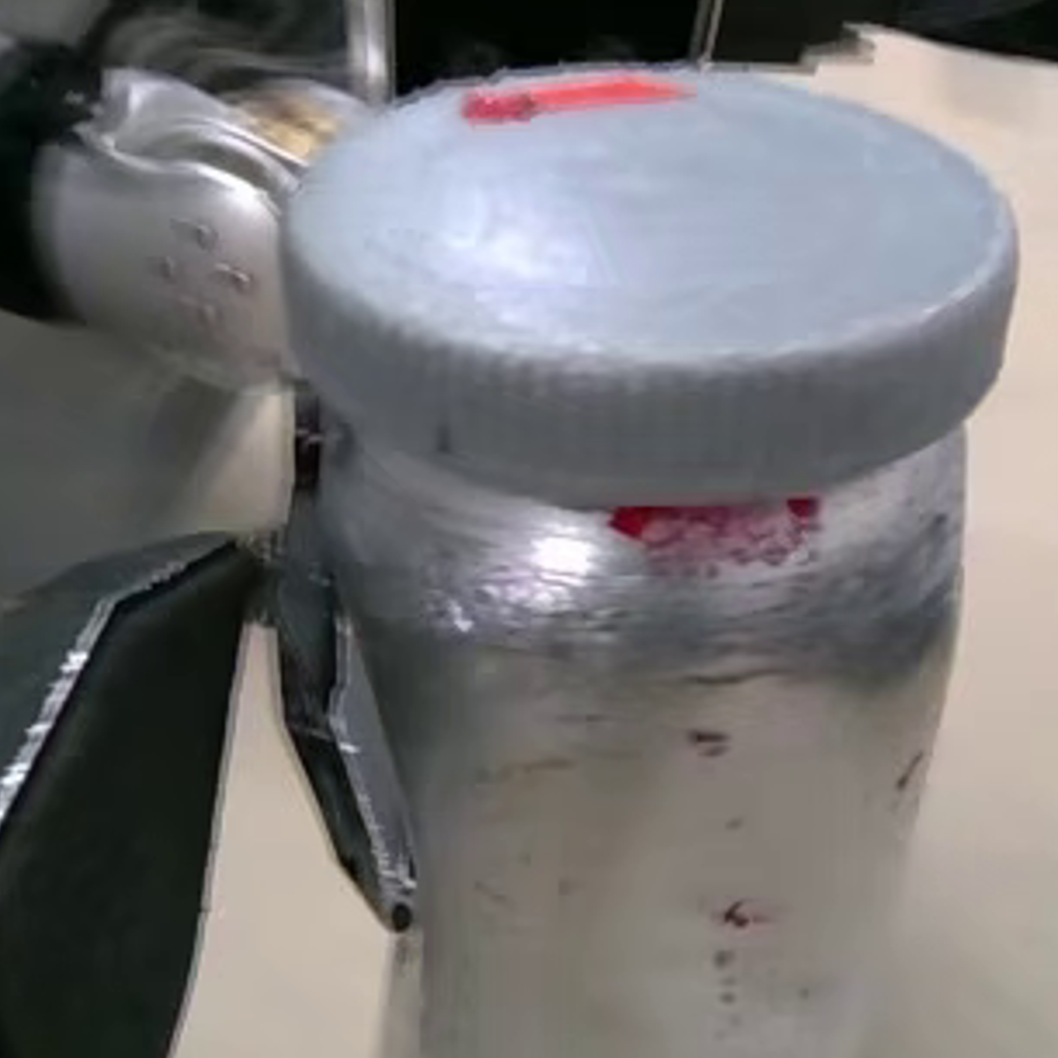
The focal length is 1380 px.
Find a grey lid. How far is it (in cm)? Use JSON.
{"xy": [730, 293], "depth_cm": 8.0}
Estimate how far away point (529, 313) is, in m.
0.08
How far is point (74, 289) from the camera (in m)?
0.31
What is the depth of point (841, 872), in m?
0.10
